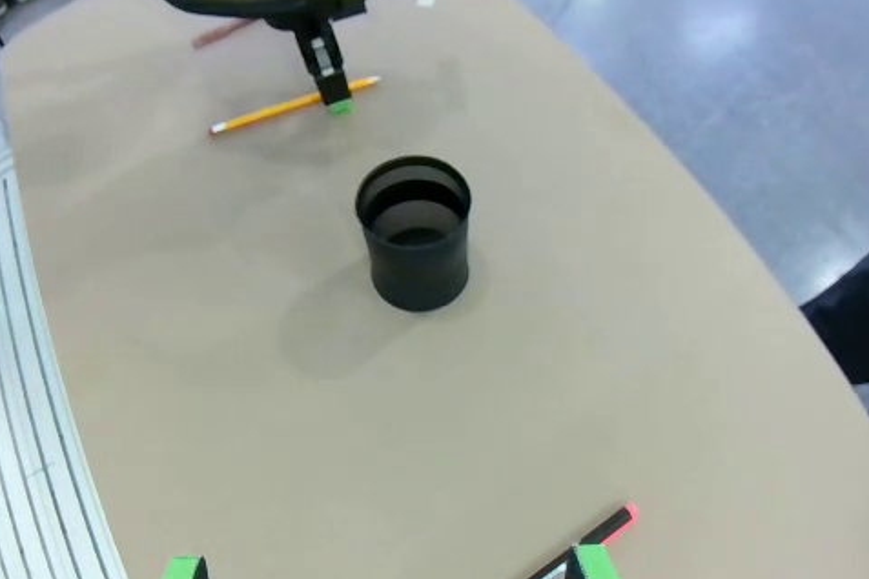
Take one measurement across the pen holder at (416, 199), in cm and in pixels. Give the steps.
Actual size ≈ 12.0 cm
Opposite edges: (413, 157), (413, 310)
Size in the image = 310 - 157 = 153 px
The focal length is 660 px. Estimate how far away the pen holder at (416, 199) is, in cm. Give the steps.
Depth = focal length * actual size / size in the image = 660 * 12.0 / 153 = 51.8 cm
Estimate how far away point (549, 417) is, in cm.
49.0
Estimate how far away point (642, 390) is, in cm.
49.0
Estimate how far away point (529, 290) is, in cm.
53.1
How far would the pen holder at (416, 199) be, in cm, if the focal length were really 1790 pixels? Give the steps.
Depth = focal length * actual size / size in the image = 1790 * 12.0 / 153 = 140.4 cm
